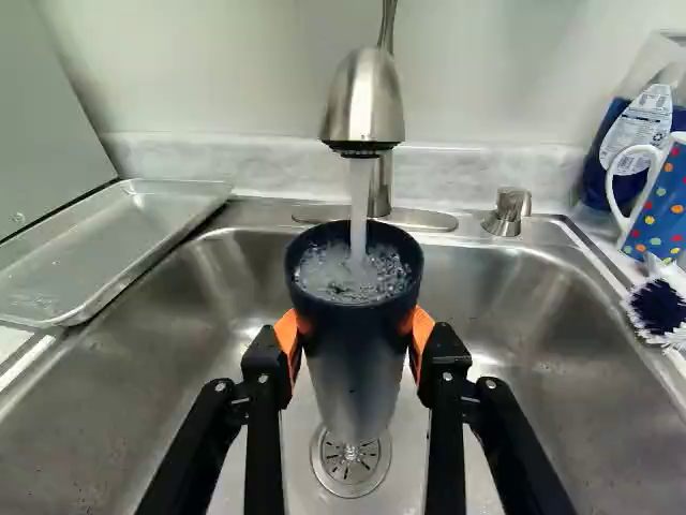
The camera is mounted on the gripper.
**Question:** Now find how far the sink at (509, 311) is from the drain at (349, 465). Use cm.
**Answer:** Straight line: 31.9cm.

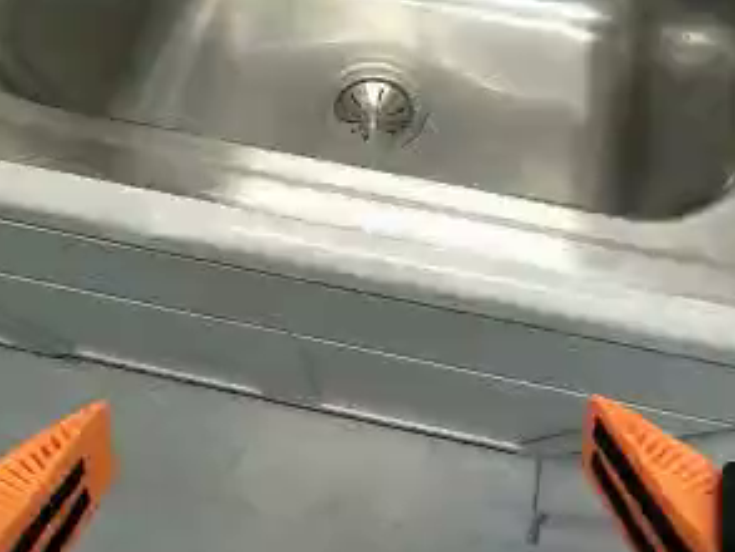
**Question:** Now find how far the spot at pixel (71, 410) is from the spot at pixel (585, 237). Use cm.
**Answer:** Straight line: 110.4cm.

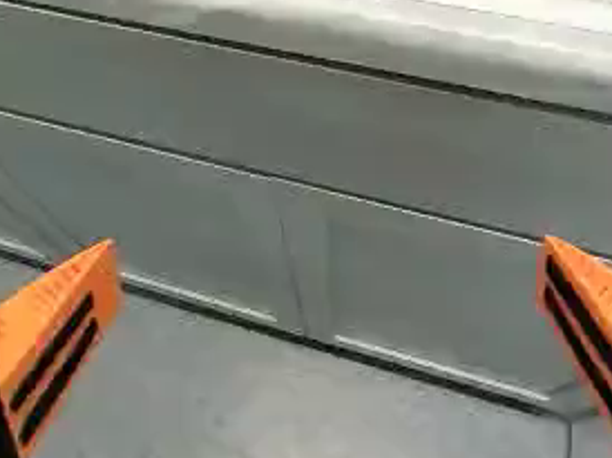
**Question:** Now find how far the spot at pixel (173, 186) is from the spot at pixel (298, 412). Use cm.
**Answer:** Straight line: 61.0cm.

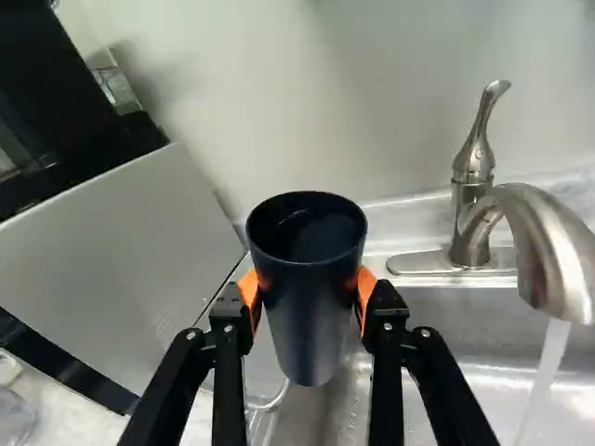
**Question:** Now find how far the spot at pixel (214, 274) is from the curved brushed-metal faucet at (549, 246). Use cm.
**Answer:** Straight line: 50.9cm.

